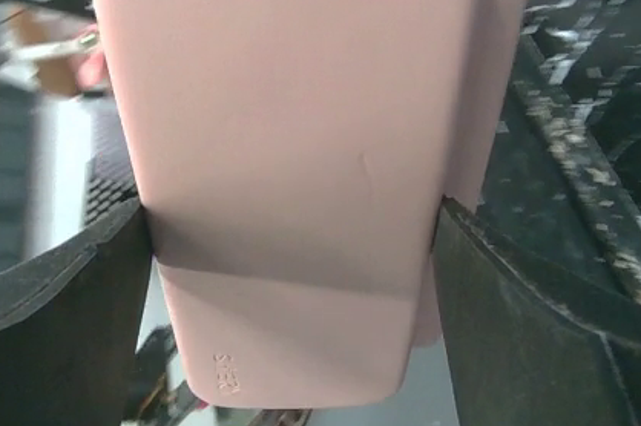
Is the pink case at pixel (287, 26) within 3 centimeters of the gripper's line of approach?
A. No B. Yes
A.
